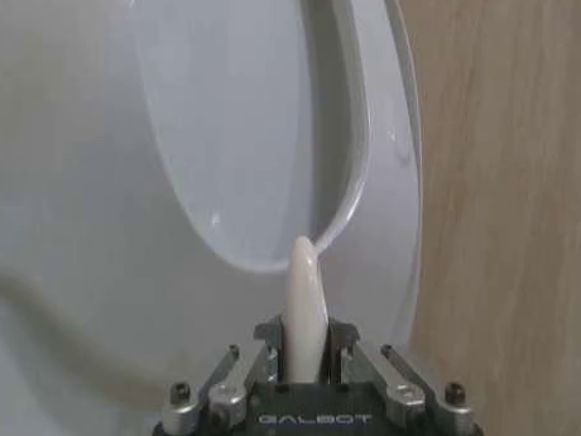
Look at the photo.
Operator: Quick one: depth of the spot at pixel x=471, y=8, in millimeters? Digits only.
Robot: 709
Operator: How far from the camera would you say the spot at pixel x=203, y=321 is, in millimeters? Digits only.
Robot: 247
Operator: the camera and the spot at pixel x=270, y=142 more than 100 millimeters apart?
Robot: yes
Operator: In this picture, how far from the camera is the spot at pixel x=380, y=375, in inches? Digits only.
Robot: 5.4
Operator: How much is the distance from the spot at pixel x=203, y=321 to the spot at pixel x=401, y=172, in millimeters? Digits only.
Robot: 204
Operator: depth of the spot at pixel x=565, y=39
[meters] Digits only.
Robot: 0.585
